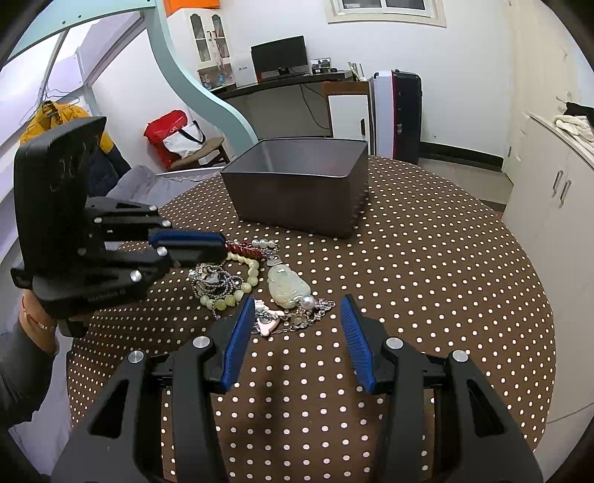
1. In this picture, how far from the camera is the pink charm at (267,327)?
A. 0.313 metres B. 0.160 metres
B
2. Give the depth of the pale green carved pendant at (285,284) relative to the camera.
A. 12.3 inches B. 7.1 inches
B
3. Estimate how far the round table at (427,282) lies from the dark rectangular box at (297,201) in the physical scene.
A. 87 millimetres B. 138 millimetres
B
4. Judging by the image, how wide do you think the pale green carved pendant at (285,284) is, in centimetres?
2.8 centimetres
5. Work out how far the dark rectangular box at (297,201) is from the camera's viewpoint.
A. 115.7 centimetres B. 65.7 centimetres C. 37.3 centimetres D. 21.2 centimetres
D
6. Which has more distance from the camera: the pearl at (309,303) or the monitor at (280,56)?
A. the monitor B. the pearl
A
